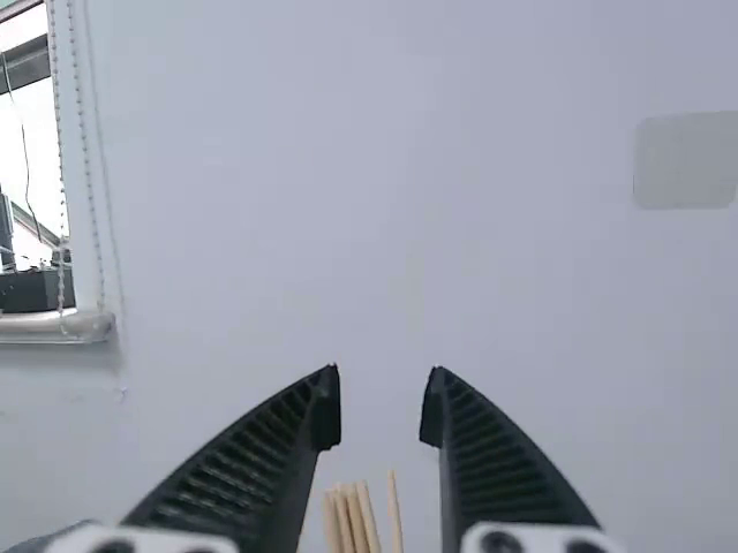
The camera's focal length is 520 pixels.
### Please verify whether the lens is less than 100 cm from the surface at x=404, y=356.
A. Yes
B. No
A

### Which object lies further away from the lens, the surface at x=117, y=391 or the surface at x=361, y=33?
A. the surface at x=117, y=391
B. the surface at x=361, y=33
A

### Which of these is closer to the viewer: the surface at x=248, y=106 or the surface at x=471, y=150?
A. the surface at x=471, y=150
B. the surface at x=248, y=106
A

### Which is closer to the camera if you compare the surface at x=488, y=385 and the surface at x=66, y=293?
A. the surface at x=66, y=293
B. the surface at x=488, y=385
B

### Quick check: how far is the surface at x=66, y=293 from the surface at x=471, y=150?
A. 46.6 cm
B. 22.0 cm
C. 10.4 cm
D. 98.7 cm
A

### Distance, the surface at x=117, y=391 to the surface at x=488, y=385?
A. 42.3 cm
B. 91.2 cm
A

